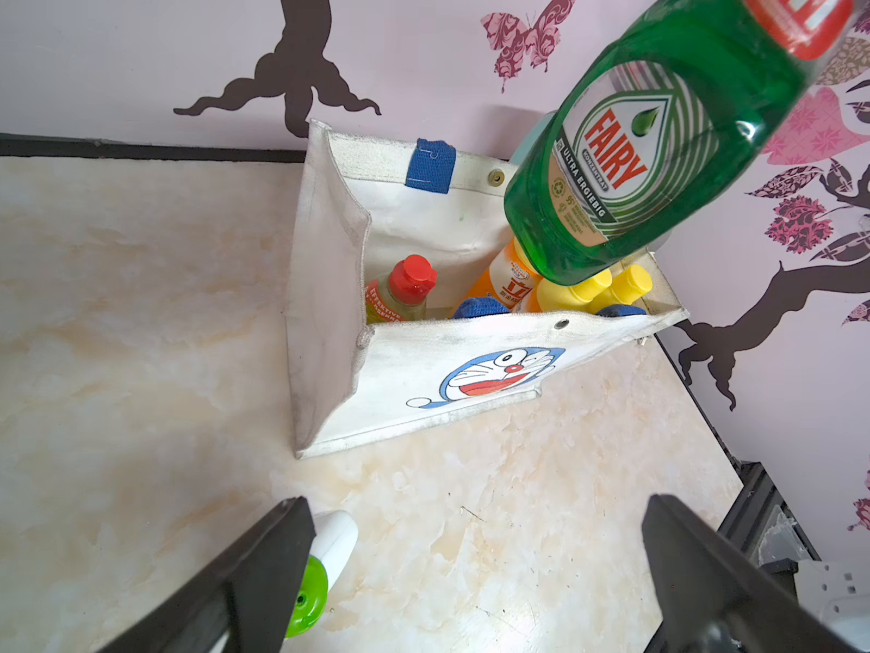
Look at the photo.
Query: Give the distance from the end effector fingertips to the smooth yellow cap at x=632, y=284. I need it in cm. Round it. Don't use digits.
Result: twenty-eight centimetres
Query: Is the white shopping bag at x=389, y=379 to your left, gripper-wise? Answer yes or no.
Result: yes
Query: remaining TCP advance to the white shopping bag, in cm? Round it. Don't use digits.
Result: fourteen centimetres
